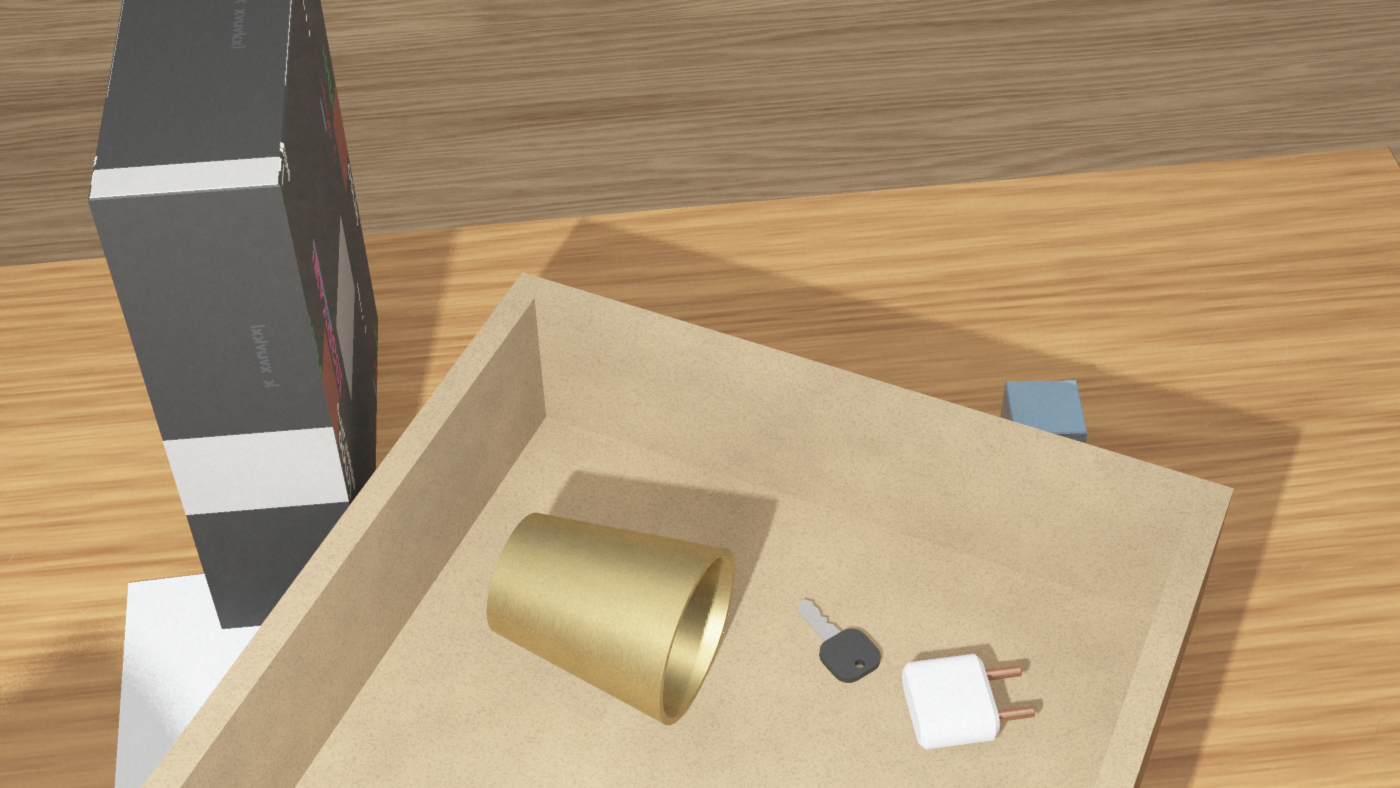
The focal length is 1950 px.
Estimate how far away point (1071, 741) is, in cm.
73.9
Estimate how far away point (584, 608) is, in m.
0.713
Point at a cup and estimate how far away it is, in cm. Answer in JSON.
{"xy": [615, 607], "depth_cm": 70.9}
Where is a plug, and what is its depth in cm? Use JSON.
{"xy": [956, 700], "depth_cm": 73.3}
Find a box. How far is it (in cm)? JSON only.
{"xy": [241, 278], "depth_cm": 64.6}
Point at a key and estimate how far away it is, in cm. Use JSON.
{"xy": [841, 646], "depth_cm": 76.7}
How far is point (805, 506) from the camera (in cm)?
82.1
